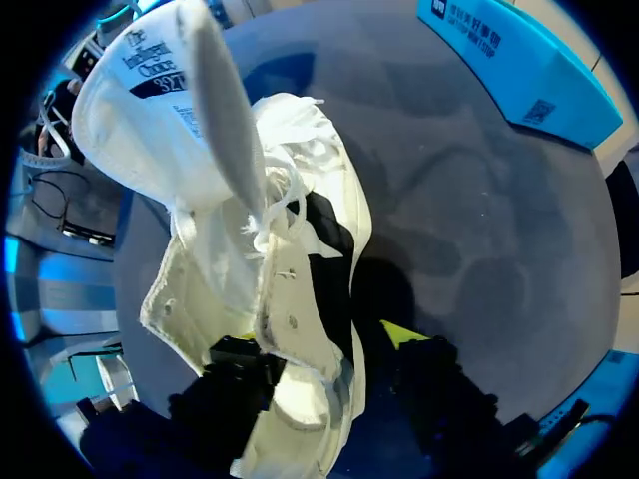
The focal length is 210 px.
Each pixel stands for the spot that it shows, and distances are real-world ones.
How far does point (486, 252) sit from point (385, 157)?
12.5 centimetres

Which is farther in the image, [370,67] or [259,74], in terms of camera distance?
[259,74]

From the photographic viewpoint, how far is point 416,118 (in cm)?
17.6

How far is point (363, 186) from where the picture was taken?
0.17 meters

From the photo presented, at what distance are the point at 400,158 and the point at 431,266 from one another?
9.9 centimetres

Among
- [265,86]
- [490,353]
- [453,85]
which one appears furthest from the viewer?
[265,86]

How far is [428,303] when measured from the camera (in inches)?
5.94

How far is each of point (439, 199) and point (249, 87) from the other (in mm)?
289

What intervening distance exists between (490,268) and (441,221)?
0.06m

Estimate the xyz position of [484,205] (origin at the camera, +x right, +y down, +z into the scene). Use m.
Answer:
(0.139, -0.037, 0.154)

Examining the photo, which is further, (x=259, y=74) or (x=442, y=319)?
(x=259, y=74)

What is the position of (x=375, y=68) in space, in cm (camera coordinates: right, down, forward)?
(5.4, -22.8, 19.5)

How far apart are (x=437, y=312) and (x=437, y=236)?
0.06 m

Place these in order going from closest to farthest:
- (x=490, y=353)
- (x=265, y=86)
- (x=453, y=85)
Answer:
1. (x=490, y=353)
2. (x=453, y=85)
3. (x=265, y=86)

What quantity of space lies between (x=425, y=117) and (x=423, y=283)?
6.61 inches

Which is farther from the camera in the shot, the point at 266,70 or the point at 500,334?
the point at 266,70

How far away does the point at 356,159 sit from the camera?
0.18 m

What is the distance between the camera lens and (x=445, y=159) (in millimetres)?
166

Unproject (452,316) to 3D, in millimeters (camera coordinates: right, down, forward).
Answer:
(98, 59, 146)

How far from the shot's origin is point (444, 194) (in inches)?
6.35

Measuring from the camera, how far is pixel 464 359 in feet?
0.45

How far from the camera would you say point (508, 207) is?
0.491 feet

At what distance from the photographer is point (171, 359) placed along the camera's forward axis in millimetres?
177
